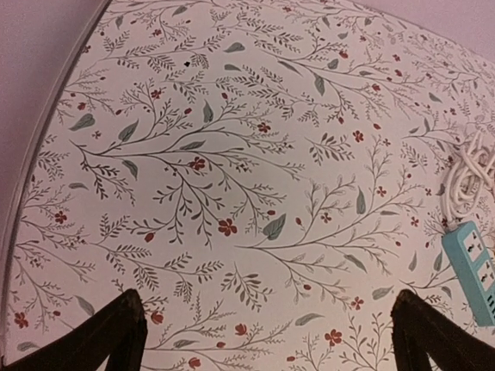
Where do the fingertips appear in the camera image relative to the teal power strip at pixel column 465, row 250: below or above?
The fingertips appear below the teal power strip at pixel column 465, row 250 in the camera image.
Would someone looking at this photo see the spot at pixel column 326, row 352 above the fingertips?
No.
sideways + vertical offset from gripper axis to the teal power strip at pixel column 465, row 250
Go 254 millimetres to the right and 148 millimetres down.
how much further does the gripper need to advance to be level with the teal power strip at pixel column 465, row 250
About 170 millimetres, forward only.
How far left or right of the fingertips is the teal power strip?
From here, 254 millimetres to the right.
